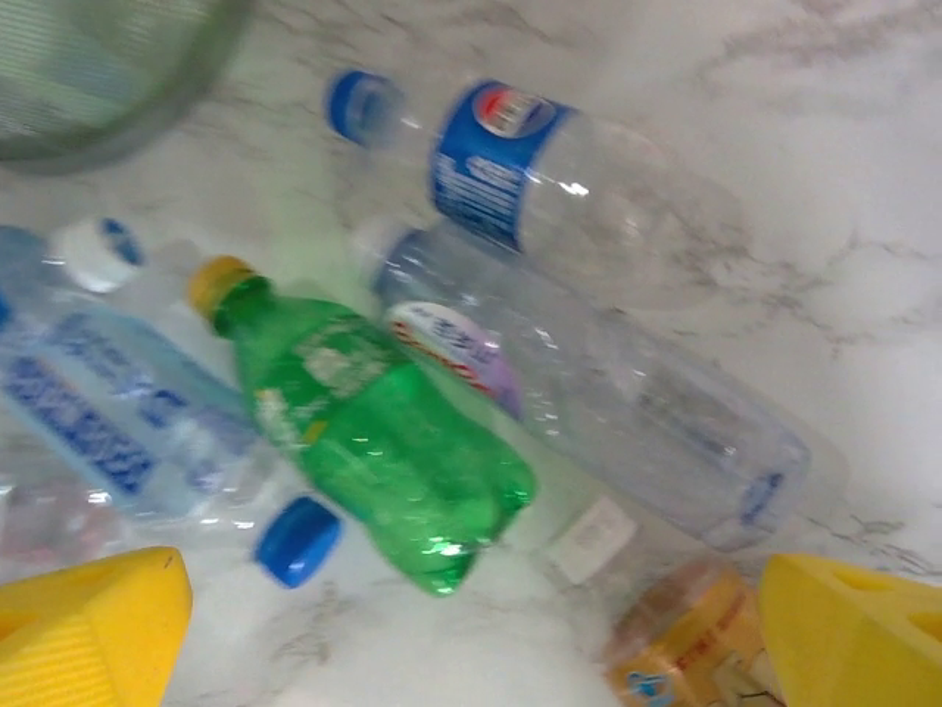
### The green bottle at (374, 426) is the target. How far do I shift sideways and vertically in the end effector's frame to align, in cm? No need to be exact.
3 left, then 3 down

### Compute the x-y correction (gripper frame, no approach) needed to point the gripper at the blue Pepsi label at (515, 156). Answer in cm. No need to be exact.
1 right, then 5 up

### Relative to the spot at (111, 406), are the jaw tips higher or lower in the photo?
Lower

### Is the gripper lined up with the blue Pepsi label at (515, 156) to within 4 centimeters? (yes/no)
No

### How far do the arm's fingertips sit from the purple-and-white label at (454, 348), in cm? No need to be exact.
12

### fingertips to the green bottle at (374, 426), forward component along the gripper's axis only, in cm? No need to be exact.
10

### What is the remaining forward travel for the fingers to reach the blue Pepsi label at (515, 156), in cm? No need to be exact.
15

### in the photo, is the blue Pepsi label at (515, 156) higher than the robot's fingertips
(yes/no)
Yes

